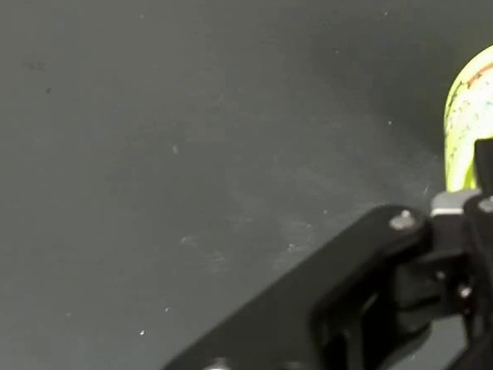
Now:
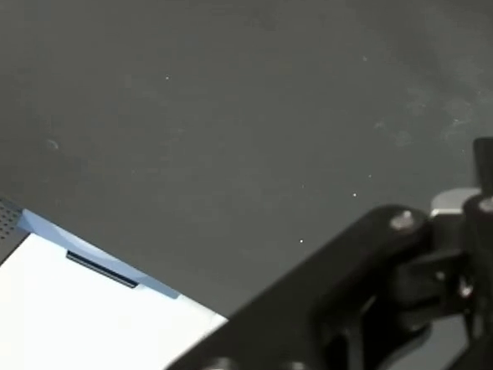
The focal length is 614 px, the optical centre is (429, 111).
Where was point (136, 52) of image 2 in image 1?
out of view
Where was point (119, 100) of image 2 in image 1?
out of view
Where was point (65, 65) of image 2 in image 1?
out of view
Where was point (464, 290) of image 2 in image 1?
on the gripper
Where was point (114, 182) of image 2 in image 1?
out of view
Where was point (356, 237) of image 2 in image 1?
on the gripper
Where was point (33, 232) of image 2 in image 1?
out of view
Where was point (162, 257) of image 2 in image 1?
out of view
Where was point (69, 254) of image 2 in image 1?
out of view
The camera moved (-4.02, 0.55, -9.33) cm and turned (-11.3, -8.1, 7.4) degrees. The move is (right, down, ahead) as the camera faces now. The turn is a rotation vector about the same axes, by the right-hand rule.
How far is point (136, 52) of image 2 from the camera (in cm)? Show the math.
Match in image 1: out of view, so can't triangulate
Depth by eye ~ 42.8 cm
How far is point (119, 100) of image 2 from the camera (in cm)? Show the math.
Match in image 1: out of view, so can't triangulate
Depth by eye ~ 45.0 cm
